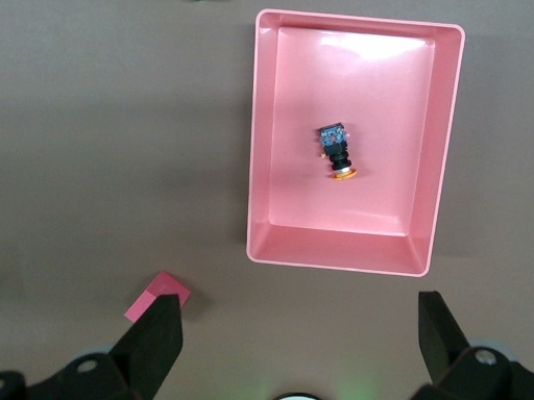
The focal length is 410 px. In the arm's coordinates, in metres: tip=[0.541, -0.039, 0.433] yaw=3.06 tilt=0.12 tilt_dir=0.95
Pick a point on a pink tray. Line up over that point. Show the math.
Pink tray: pixel (377, 76)
Going straight down, the gripper lands at: (334, 130)
Offset right in the image ≈ 0.059 m
Offset up in the image ≈ 0.072 m
Image right, in the arm's axes = (cos(yaw), sin(yaw)) = (cos(3.06), sin(3.06)) = (-0.997, 0.082)
Image up, in the arm's axes = (-sin(yaw), cos(yaw)) = (-0.082, -0.997)
Move = offset right × image right + offset up × image up = 0.059 × (-0.997, 0.082) + 0.072 × (-0.082, -0.997) = (-0.065, -0.067) m
New position = tip + move = (0.541, -0.039) + (-0.065, -0.067) = (0.476, -0.106) m
Length of the move = √((-0.065)² + (-0.067)²) = 0.093 m
Lined up already (within 0.02 m)? 0.093 ≥ 0.02, so no
